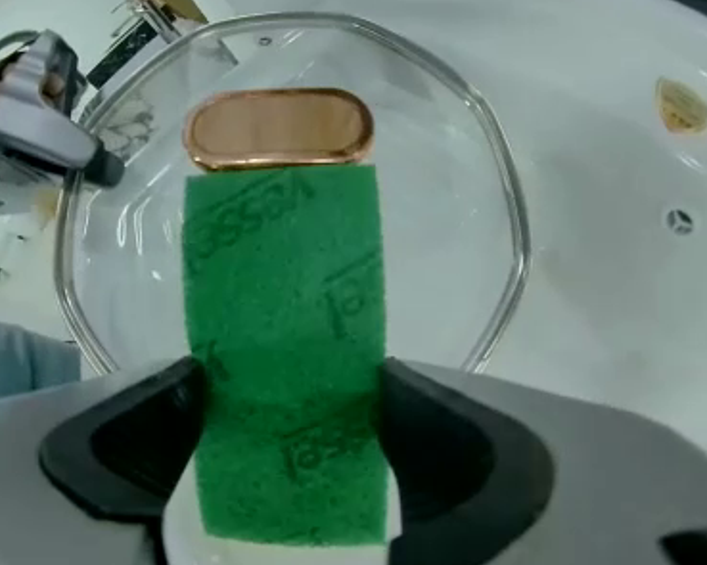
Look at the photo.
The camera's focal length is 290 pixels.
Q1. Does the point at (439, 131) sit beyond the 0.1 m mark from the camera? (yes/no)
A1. yes

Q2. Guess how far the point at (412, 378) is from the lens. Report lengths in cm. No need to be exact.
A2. 8 cm

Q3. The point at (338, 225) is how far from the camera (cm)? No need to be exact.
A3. 9 cm

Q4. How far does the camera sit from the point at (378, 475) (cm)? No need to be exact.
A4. 10 cm

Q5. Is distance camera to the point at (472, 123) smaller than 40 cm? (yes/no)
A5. yes

